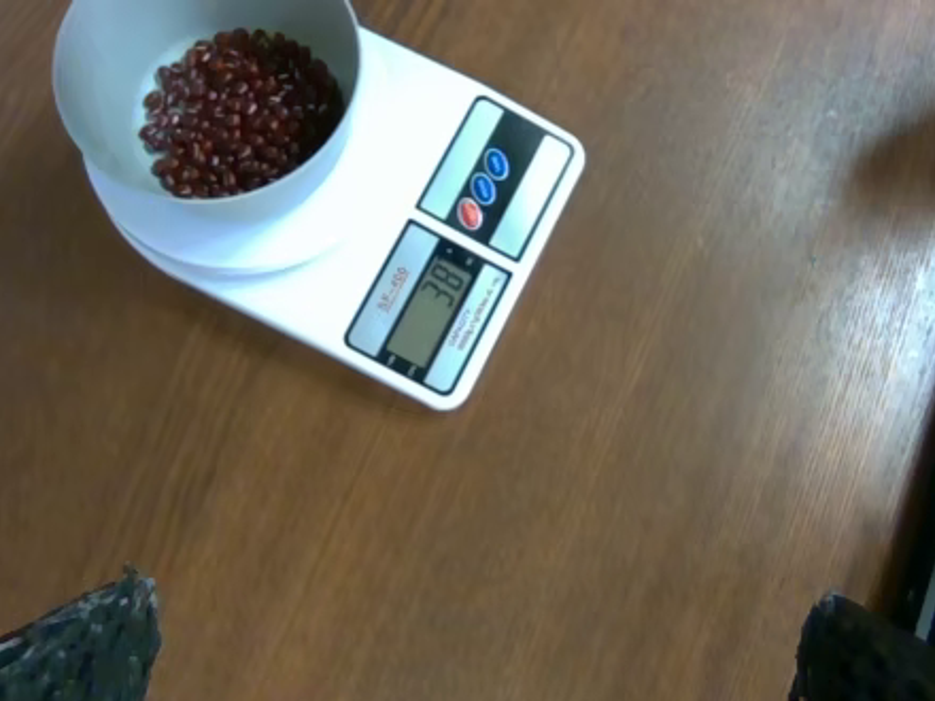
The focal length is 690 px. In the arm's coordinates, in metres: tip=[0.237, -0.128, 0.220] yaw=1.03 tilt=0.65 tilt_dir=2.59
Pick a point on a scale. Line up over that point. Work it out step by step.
Scale: pixel (383, 275)
Spot straight below the gripper: (483, 549)
Offset right in the picture ≈ -0.047 m
Offset up in the picture ≈ 0.126 m
Picture right, in the arm's axes = (cos(yaw), sin(yaw)) = (cos(1.03), sin(1.03)) = (0.515, 0.857)
Picture up, in the arm's axes = (-sin(yaw), cos(yaw)) = (-0.857, 0.515)
Move = offset right * picture right + offset up * picture up = -0.047 * (0.515, 0.857) + 0.126 * (-0.857, 0.515) = (-0.132, 0.025) m
Goal = tip + move = (0.237, -0.128) + (-0.132, 0.025) = (0.105, -0.103) m
Length of the move = sqrt((-0.132)^2 + 0.025^2) = 0.134 m
Already lined up (within 0.02 m)? 0.134 >= 0.02, so no
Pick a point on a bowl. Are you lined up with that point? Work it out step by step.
Bowl: pixel (122, 39)
Spot straight below the gripper: (483, 549)
Offset right in the picture ≈ -0.155 m
Offset up in the picture ≈ 0.214 m
Picture right, in the arm's axes = (cos(yaw), sin(yaw)) = (cos(1.03), sin(1.03)) = (0.515, 0.857)
Picture up, in the arm's axes = (-sin(yaw), cos(yaw)) = (-0.857, 0.515)
Move = offset right * picture right + offset up * picture up = -0.155 * (0.515, 0.857) + 0.214 * (-0.857, 0.515) = (-0.263, -0.023) m
Goal = tip + move = (0.237, -0.128) + (-0.263, -0.023) = (-0.026, -0.151) m
Length of the move = sqrt((-0.263)^2 + (-0.023)^2) = 0.264 m
Lined up (within 0.02 m)? 0.264 >= 0.02, so no
